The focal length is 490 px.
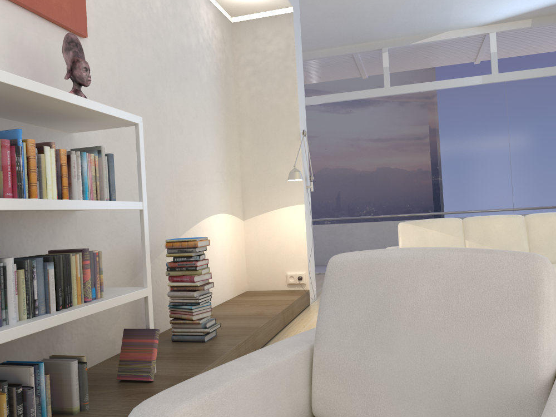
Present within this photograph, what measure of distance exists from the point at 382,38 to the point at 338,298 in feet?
22.4

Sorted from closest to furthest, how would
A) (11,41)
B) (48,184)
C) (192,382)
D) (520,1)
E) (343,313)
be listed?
1. (192,382)
2. (343,313)
3. (48,184)
4. (11,41)
5. (520,1)

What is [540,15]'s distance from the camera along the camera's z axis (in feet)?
22.9

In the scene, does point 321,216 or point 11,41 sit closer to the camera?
point 11,41

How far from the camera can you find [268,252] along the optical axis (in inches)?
214

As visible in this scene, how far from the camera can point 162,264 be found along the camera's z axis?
147 inches

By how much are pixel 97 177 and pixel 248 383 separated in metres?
1.51

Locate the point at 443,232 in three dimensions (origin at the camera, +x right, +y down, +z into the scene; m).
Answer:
(1.68, 0.24, 5.00)

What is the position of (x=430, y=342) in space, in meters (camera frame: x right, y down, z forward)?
(0.39, 0.34, 1.26)

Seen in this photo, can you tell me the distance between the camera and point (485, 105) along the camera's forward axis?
7.26 meters

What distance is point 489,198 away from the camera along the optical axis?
7244mm

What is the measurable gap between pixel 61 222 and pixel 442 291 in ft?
7.02

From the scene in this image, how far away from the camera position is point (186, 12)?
4404 millimetres

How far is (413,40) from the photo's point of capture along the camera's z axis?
750 centimetres

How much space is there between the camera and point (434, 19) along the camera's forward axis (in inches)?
271

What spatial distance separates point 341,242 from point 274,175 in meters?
3.83

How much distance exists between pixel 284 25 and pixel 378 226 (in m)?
4.42

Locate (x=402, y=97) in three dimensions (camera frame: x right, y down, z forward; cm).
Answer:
(365, -324, 1444)

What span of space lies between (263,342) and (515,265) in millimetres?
2698

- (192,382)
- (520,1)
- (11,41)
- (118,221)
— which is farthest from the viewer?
(520,1)

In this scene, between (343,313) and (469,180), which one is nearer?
(343,313)

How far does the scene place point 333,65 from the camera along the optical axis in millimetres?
8469

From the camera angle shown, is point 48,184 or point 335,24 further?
point 335,24
